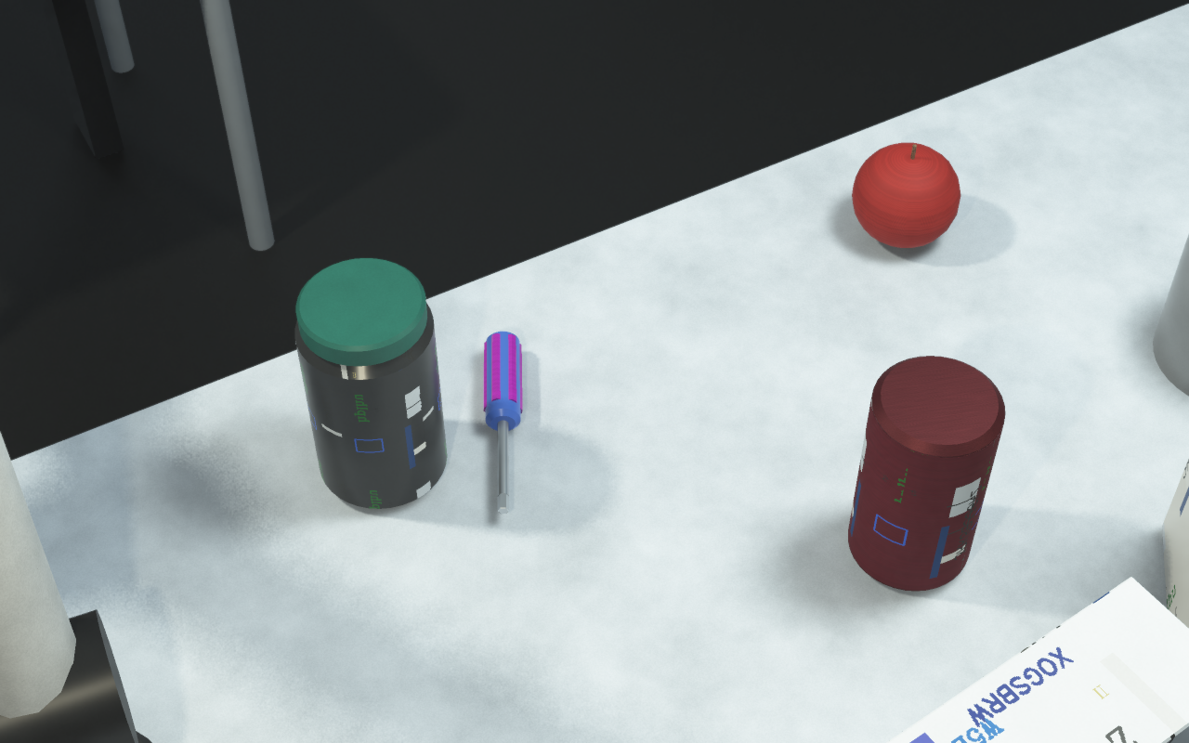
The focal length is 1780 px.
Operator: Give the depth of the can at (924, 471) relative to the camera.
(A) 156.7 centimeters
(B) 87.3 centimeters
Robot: (B)
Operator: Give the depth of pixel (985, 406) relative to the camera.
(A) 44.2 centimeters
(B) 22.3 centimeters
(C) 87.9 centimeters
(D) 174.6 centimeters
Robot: (C)
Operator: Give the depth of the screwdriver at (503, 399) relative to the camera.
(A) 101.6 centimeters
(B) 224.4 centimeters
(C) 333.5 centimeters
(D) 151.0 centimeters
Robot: (A)
